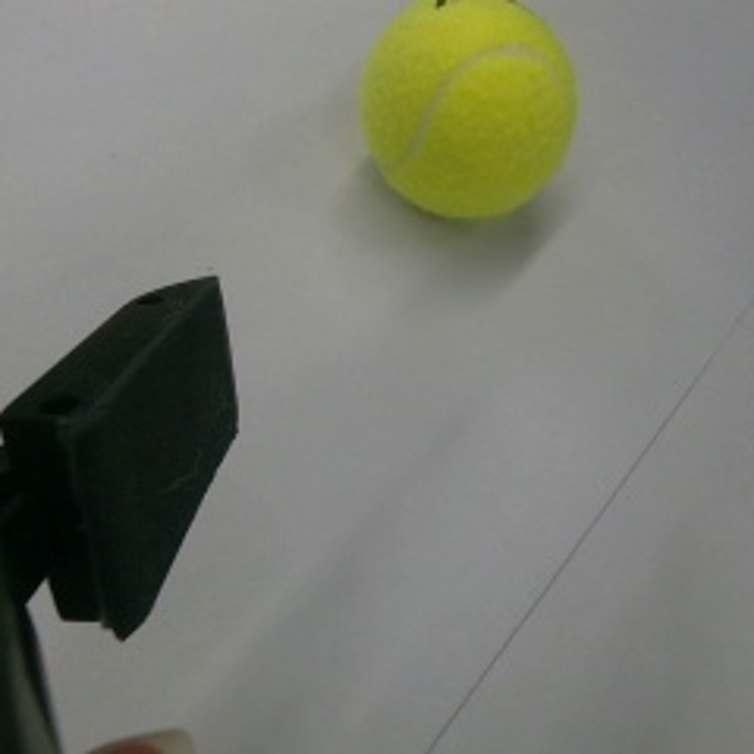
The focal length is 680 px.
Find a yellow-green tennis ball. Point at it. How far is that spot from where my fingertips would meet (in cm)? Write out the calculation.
Where the fingertips would meet: at (485, 347), depth ≈ 10.8 cm
Yellow-green tennis ball: at (466, 76), depth ≈ 18.3 cm
Forward = object depth - fingertip depth = 18.3 - 10.8 = 7.5 cm
Right of the fingertips ≈ -0.2 cm
Down from the fingertips ≈ -7.6 cm
Total distance = √(forward² + right² + down²) = √(7.5² + (-0.2)² + (-7.6)²) = 10.7 cm
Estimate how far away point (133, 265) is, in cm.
20.0
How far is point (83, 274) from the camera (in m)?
0.196
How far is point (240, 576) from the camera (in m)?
0.166
